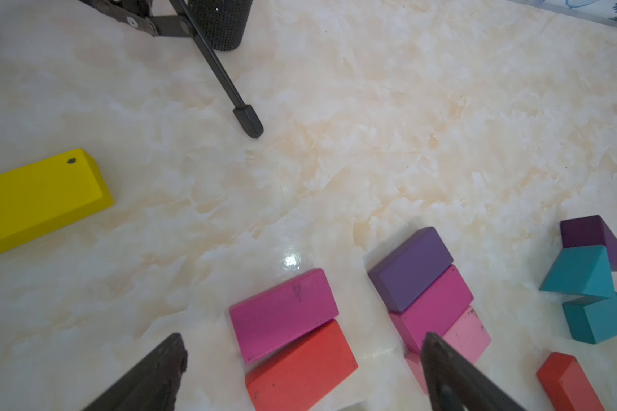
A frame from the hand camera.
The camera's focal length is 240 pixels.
(1) From fingertips to the purple brick at (407, 271), what's the distance?
Solution: 10.2 centimetres.
(2) In gripper-forward terms, how far away is the magenta block at (283, 313) from the tips?
Solution: 3.9 centimetres.
(3) Lining up with the yellow block at (27, 202) — what's the left/right and up/down move for the gripper?
Solution: Left 13.6 centimetres / up 3.8 centimetres.
(4) Robot, how far forward along the gripper's pointing direction is the red block at (561, 376) from your fingertips?
Solution: 4.9 centimetres.
(5) Does the hand's line of travel pass the magenta block at (283, 313) at a distance of 1 centimetre or less?
Solution: No.
(6) Is the red block at (561, 376) right of the gripper or left of it?
Solution: Right.
(7) How far in front of the tool tip does the yellow block at (27, 202) sit along the approach axis, ignoring sideways offset?
Solution: 4.6 centimetres.
